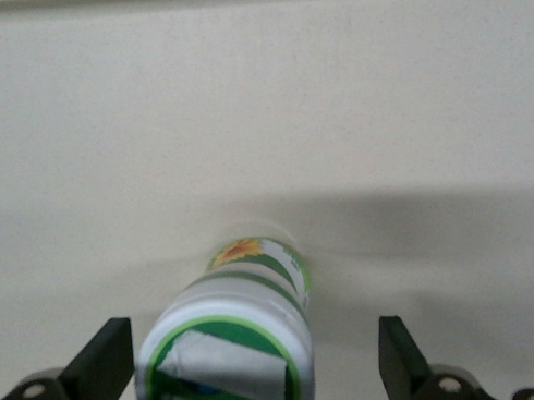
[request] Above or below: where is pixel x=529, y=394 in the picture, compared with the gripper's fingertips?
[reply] below
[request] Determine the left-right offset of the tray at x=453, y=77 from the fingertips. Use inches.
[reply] right 3.4 inches
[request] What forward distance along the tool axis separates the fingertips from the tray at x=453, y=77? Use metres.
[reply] 0.050 metres
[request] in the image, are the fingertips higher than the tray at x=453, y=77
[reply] no
